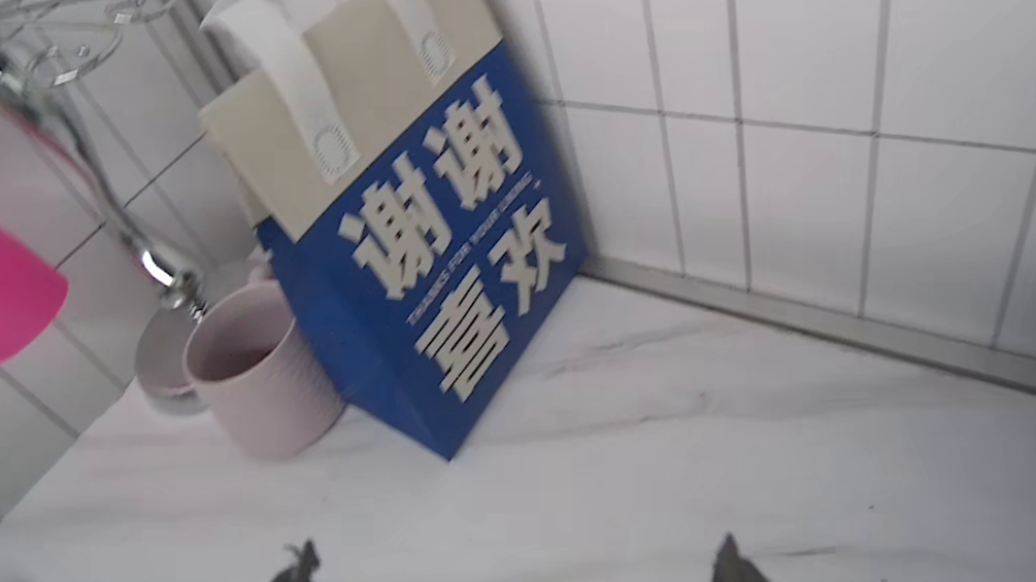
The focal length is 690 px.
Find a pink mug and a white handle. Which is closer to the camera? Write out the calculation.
Pink mug: pixel (267, 390), depth ~ 48.1 cm
White handle: pixel (246, 12), depth ~ 35.7 cm
Depths: 35.7 < 48.1
Closer: white handle
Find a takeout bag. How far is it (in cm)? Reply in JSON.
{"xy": [385, 137], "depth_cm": 40.6}
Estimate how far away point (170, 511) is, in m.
0.516
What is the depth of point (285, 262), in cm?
40.3
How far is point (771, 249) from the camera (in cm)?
48.5
